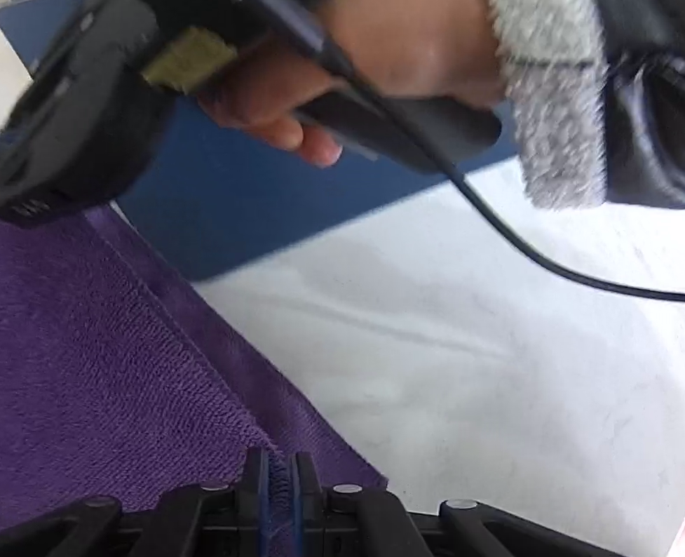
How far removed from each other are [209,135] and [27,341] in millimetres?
159

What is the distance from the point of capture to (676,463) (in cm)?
24.9

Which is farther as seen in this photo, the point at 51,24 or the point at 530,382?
the point at 51,24

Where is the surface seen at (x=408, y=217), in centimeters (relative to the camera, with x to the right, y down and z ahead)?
(3.7, -3.4, 29.0)

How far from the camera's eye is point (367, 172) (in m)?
0.304

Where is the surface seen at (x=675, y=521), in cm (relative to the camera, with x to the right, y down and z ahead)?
(18.9, 12.4, 22.3)

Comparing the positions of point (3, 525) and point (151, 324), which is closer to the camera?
point (3, 525)

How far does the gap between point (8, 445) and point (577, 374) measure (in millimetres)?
268

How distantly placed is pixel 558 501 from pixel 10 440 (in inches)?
8.92

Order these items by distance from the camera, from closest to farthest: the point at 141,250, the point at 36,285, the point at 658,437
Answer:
the point at 36,285 < the point at 141,250 < the point at 658,437

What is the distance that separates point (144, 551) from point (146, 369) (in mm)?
127

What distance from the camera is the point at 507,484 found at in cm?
20.4

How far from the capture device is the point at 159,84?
0.399ft

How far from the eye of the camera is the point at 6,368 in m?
0.166

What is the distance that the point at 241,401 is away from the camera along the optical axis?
0.659 feet

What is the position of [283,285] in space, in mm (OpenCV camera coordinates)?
(-26, 3, 232)

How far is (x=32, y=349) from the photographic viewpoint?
17.4cm

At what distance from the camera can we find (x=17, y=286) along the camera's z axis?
0.187 m

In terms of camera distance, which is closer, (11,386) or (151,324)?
(11,386)

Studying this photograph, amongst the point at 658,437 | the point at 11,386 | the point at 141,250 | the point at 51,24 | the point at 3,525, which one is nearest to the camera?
the point at 3,525

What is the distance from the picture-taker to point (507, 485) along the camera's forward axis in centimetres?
20.4

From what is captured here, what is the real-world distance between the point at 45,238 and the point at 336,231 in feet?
0.459

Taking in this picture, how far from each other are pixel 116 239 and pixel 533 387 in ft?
0.684
